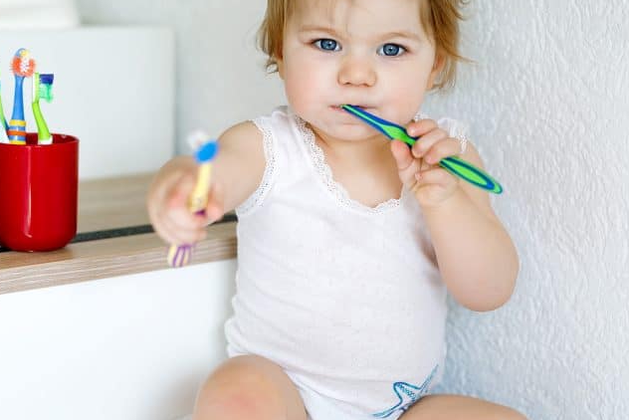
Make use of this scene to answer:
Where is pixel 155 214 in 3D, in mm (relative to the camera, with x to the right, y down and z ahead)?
(-119, 3, 769)

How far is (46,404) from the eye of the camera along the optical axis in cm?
104

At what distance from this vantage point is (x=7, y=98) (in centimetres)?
124

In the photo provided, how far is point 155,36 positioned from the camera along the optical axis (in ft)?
4.71

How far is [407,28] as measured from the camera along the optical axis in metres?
0.93

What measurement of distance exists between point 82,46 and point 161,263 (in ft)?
1.37

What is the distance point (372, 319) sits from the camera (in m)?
1.00

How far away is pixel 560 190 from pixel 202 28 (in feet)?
2.07

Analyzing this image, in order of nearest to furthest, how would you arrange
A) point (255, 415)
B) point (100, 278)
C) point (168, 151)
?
point (255, 415) < point (100, 278) < point (168, 151)

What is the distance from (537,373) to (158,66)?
70cm

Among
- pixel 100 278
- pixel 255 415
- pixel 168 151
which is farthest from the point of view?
pixel 168 151

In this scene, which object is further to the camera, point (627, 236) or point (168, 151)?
point (168, 151)

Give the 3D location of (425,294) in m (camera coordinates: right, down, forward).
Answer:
(0.11, 0.08, 1.03)

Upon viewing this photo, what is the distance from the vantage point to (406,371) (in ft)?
3.32

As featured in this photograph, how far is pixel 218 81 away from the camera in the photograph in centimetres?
142

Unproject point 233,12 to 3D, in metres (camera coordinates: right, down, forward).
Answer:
(-0.11, -0.27, 1.37)

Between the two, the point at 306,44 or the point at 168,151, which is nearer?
the point at 306,44

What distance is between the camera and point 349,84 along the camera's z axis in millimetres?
928

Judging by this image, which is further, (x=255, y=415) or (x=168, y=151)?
(x=168, y=151)

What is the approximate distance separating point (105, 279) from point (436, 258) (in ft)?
1.11

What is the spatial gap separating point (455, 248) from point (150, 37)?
25.9 inches

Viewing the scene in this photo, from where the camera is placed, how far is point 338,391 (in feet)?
3.24

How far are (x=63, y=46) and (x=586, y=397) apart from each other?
2.57ft
